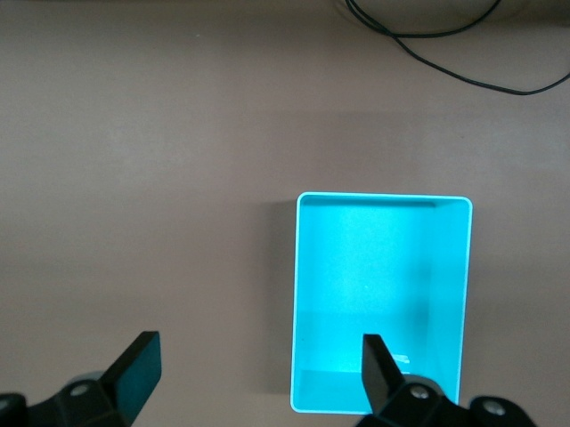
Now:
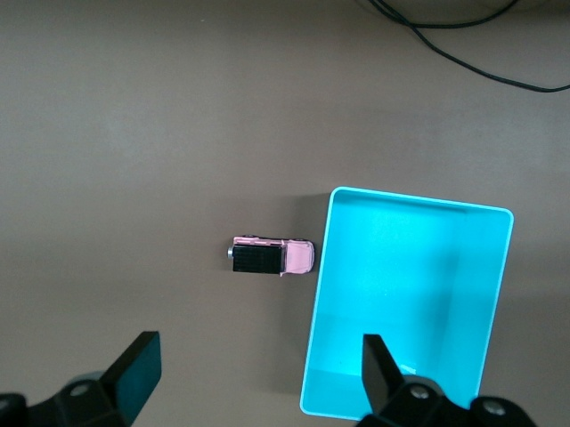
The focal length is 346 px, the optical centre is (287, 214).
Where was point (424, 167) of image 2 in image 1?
[409, 168]
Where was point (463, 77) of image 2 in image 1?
[444, 83]
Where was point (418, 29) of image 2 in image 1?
[399, 39]
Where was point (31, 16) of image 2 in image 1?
[40, 35]
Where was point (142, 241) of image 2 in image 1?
[142, 243]
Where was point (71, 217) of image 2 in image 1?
[76, 221]
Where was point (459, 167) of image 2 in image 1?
[443, 167]
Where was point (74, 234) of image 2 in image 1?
[78, 237]
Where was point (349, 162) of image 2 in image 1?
[338, 164]
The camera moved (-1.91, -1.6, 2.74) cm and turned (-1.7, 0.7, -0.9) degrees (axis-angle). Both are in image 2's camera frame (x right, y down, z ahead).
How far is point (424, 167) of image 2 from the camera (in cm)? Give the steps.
Same point in image 1: (409, 168)
Lens distortion: small
Without the rotation = (409, 168) rotated by (1.7, -0.7, 0.9) degrees = (406, 160)
Disparity in x = 406 - 424 = -18 px
Pixels from centre = 406 - 287 = 119 px
Depth = (focal length · move right - pixels from centre · move ahead) / disparity = (346 · (-1.91) - 119 · 2.74) / (-18) = (-660.86 - 326.06) / (-18) = -986.92 / (-18) = 54.8 cm
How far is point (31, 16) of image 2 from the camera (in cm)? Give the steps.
Same point in image 1: (40, 35)
Lens distortion: small
Without the rotation = (40, 35) rotated by (1.7, -0.7, 0.9) degrees = (32, 16)
Disparity in x = 32 - 31 = 1 px, too small to triangulate
Estimated depth ≈ 53.3 cm
